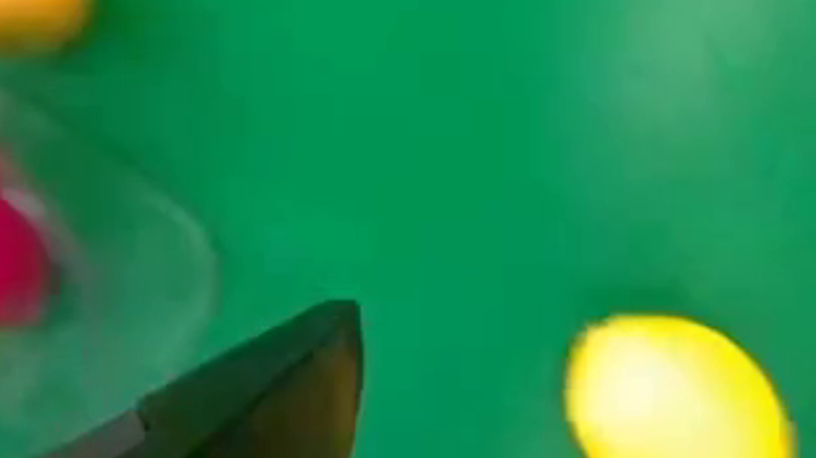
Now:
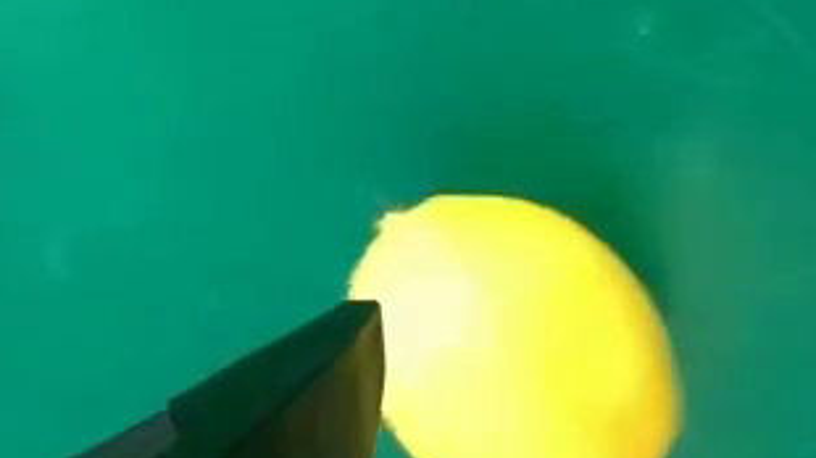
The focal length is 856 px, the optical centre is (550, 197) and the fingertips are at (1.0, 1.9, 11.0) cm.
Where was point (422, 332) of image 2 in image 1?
[620, 404]
